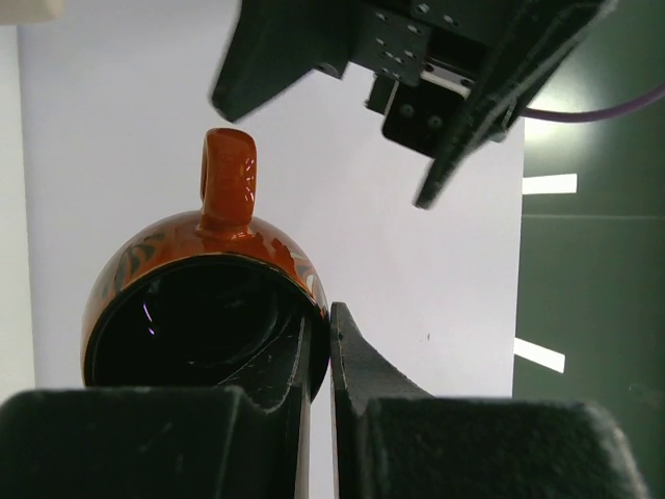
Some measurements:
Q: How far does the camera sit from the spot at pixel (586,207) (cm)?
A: Measured from the camera, the spot at pixel (586,207) is 163.5 centimetres away.
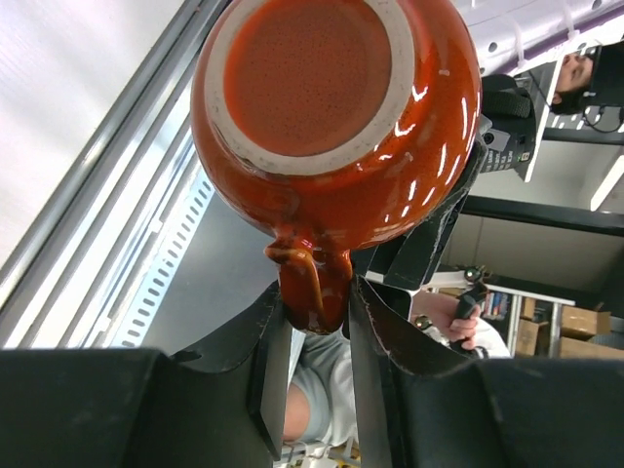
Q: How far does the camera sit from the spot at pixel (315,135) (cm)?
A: Measured from the camera, the spot at pixel (315,135) is 8.7 centimetres away.
